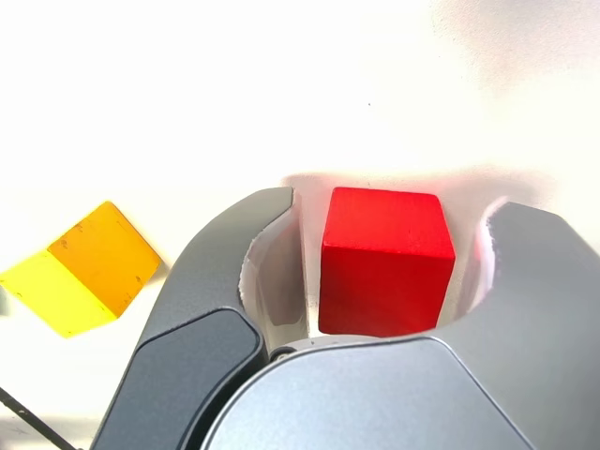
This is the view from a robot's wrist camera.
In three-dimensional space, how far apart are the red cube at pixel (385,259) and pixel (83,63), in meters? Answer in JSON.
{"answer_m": 0.133}
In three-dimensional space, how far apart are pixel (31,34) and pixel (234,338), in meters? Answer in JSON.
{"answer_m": 0.146}
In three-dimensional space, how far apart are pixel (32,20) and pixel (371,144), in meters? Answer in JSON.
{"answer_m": 0.133}
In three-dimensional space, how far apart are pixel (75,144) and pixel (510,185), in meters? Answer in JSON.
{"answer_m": 0.178}
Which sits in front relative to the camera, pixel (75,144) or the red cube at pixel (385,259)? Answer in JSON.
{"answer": "red cube at pixel (385,259)"}
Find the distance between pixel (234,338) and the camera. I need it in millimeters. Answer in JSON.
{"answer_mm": 68}
